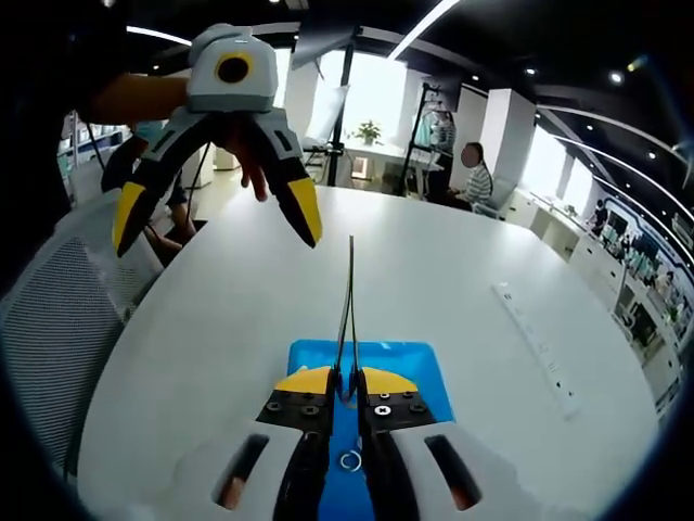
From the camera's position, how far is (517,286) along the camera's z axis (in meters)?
0.394

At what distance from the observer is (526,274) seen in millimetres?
447

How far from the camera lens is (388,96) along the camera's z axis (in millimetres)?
3093

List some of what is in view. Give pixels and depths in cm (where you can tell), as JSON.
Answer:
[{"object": "washer", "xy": [351, 461], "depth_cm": 13.3}, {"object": "tweezers", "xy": [349, 294]}, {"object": "container", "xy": [407, 368], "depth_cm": 19.7}]

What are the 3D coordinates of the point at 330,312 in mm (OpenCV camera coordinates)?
(-22, 56, 275)

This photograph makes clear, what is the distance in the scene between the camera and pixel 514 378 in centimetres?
21.1

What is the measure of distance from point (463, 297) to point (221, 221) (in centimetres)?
48.2

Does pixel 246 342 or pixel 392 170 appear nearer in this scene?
pixel 246 342

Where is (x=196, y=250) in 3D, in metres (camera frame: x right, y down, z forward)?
(-0.259, -0.027, 0.329)

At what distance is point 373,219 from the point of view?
52.9cm

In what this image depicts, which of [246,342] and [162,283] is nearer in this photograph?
[246,342]

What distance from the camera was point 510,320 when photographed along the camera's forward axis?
0.302m

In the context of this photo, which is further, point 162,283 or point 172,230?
point 172,230

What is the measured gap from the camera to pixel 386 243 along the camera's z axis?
1.447 ft

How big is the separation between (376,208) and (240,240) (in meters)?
0.363

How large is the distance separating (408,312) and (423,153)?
6.653 ft

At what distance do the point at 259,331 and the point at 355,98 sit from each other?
4.063 metres

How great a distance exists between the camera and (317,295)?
0.295m
